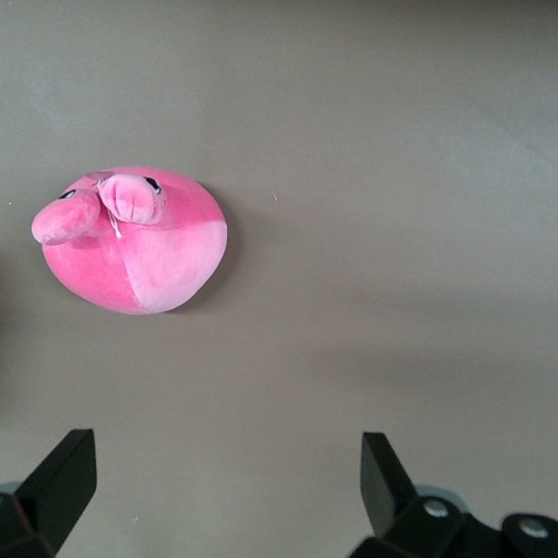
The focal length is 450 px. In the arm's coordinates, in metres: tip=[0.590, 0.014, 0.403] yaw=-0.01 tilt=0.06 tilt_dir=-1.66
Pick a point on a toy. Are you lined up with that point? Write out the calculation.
Toy: at (132, 236)
Where the gripper would land: (253, 269)
Error right in the picture: about -0.105 m
Error up in the picture: about 0.054 m
Picture right, in the arm's axes = (cos(yaw), sin(yaw)) = (cos(-0.01), sin(-0.01)) = (1.000, -0.010)
Picture up, in the arm's axes = (-sin(yaw), cos(yaw)) = (0.010, 1.000)
Move = error right * picture right + error up * picture up = -0.105 * (1.000, -0.010) + 0.054 * (0.010, 1.000) = (-0.104, 0.055) m
Target = tip + move = (0.590, 0.014) + (-0.104, 0.055) = (0.486, 0.069) m
Distance to move = sqrt((-0.104)^2 + 0.055^2) = 0.118 m
Lined up (within 0.02 m)? 0.118 >= 0.02, so no
